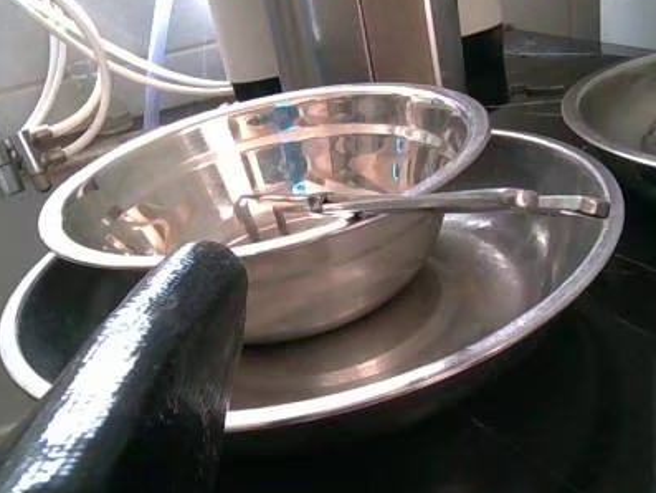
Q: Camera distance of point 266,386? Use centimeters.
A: 19.7 centimeters.
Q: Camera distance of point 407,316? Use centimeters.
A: 21.4 centimeters.
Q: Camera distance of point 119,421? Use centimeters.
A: 6.3 centimeters.
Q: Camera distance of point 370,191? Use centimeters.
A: 26.0 centimeters.
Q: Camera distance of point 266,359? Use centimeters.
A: 20.7 centimeters.
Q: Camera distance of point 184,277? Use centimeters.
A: 8.7 centimeters.
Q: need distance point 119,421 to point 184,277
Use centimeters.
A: 2.7 centimeters.
